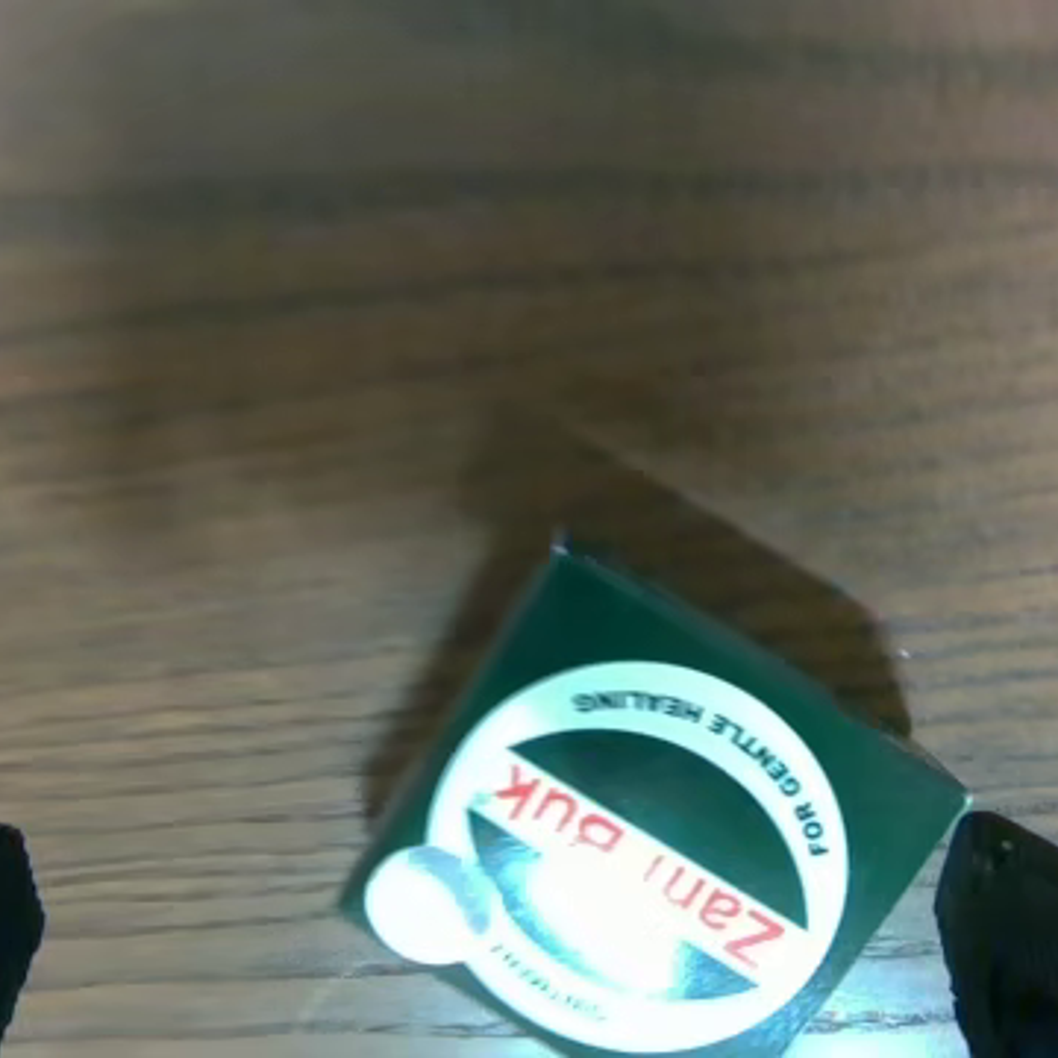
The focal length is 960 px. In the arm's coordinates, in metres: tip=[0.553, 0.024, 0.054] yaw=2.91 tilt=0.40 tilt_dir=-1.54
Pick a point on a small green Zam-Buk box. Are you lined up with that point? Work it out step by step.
Small green Zam-Buk box: at (659, 824)
Spot straight below the gripper: (484, 754)
Gap right in the image ≈ 0.025 m
Gap up in the image ≈ -0.009 m
Image right, in the arm's axes = (cos(yaw), sin(yaw)) = (cos(2.91), sin(2.91)) = (-0.973, 0.230)
Image up, in the arm's axes = (-sin(yaw), cos(yaw)) = (-0.230, -0.973)
Move = gap right × image right + gap up × image up = 0.025 × (-0.973, 0.230) + (-0.009) × (-0.230, -0.973) = (-0.022, 0.015) m
Target = tip + move = (0.553, 0.024) + (-0.022, 0.015) = (0.531, 0.039) m
Length of the move = √((-0.022)² + 0.015²) = 0.027 m
Lined up (within 0.02 m)? 0.027 ≥ 0.02, so no
